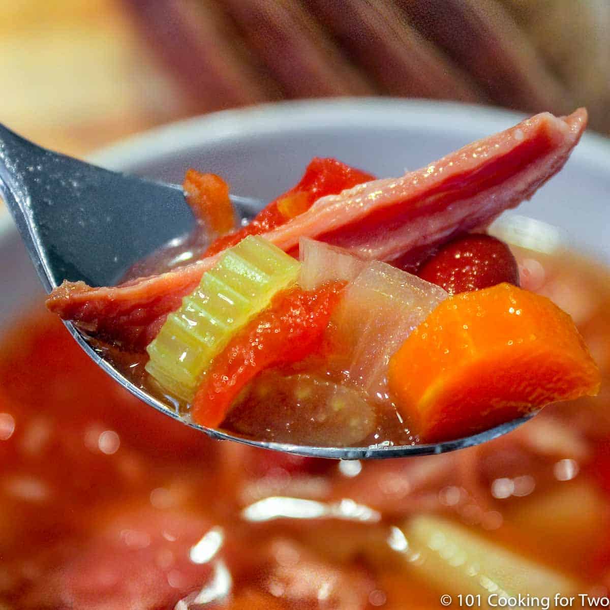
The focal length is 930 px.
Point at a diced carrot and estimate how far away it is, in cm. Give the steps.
Location: (488, 362)
Edge pixels: (391, 389), (581, 338)
Size in pixels = sqrt((581 - 391)^2 + (389 - 338)^2) = 197 px
Real size ≈ 2.2 cm
Distance = focal length * real size / size in pixels = 930 * 2.2 / 197 = 10.4 cm
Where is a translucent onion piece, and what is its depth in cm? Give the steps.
Location: (380, 321)
Edge pixels: (352, 378), (403, 271)
Size in pixels = sqrt((403 - 352)^2 + (378 - 271)^2) = 119 px
Real size ≈ 1.4 cm
Distance = focal length * real size / size in pixels = 930 * 1.4 / 119 = 10.9 cm
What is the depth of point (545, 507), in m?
0.15
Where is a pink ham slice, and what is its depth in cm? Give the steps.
Location: (358, 222)
Edge pixels: (61, 317), (577, 141)
Size in pixels = sqrt((577 - 61)^2 + (317 - 141)^2) = 545 px
Real size ≈ 6.7 cm
Distance = focal length * real size / size in pixels = 930 * 6.7 / 545 = 11.4 cm
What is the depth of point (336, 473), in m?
0.15
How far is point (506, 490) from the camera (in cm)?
15.1
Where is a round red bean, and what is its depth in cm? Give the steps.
Location: (471, 264)
Edge pixels: (419, 270), (515, 260)
Size in pixels = sqrt((515 - 419)^2 + (270 - 260)^2) = 97 px
Real size ≈ 1.2 cm
Distance = focal length * real size / size in pixels = 930 * 1.2 / 97 = 11.5 cm
